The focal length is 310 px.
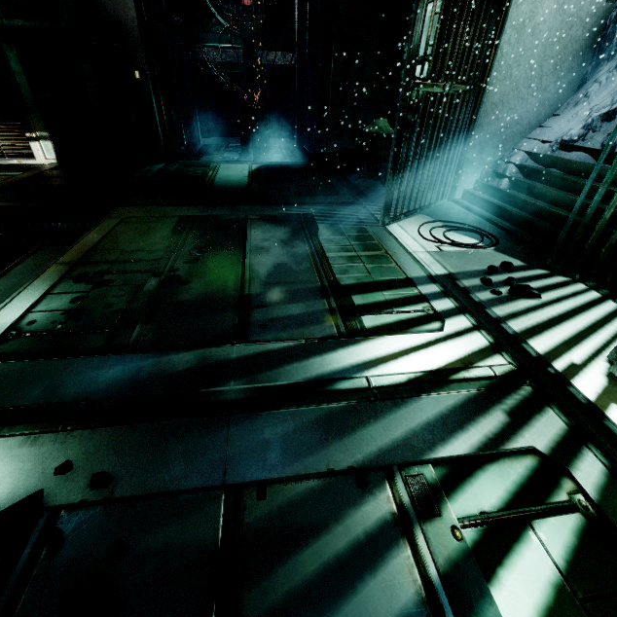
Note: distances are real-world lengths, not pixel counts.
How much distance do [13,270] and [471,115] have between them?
5829 millimetres

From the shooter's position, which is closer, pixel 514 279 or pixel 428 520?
pixel 428 520

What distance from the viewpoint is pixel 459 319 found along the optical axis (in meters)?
2.38

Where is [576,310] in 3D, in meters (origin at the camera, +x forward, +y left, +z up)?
(2.53, -2.18, -0.02)

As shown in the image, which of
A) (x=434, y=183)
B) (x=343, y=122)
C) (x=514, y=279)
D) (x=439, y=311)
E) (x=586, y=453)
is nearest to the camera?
(x=586, y=453)

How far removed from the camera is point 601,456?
4.90ft

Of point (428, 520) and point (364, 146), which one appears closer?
point (428, 520)

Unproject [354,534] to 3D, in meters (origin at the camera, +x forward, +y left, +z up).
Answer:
(1.19, -0.18, -0.86)

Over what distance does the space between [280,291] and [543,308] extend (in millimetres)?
2167

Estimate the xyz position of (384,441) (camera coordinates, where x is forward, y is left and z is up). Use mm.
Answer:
(1525, -375, -651)

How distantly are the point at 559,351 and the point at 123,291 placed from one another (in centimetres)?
329

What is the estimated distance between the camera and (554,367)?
1987 mm

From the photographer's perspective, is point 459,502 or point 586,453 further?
point 586,453

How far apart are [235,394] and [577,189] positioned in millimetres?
4463

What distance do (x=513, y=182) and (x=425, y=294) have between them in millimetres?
3036

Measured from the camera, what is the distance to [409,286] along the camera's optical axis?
2.78 metres

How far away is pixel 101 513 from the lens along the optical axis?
1222 mm

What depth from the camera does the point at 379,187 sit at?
575cm

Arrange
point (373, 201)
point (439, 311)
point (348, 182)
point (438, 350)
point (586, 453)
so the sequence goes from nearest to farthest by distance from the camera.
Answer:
point (586, 453)
point (438, 350)
point (439, 311)
point (373, 201)
point (348, 182)

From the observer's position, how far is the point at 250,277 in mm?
2797

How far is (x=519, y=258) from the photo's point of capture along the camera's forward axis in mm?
3345

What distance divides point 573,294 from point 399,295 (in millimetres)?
1573

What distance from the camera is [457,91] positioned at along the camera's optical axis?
12.6 ft
